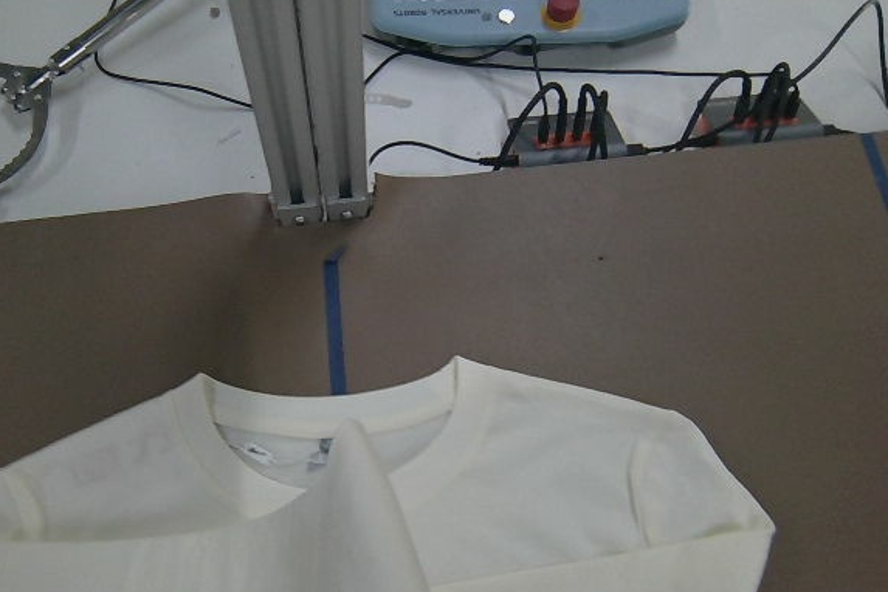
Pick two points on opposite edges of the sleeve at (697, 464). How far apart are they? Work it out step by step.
Actual size ≈ 6.7 cm
Opposite edges: (692, 424), (706, 534)
Size in pixels = √((706 - 692)² + (534 - 424)²) = 111 px
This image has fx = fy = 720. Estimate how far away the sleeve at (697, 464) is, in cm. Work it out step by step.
Depth = focal length · actual size / size in pixels = 720 · 6.7 / 111 = 43.5 cm
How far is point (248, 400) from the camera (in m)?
0.458
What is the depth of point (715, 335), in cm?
47.3
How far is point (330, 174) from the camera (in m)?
0.455
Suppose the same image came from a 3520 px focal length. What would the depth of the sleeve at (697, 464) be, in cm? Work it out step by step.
Depth = focal length · actual size / size in pixels = 3520 · 6.7 / 111 = 212.5 cm
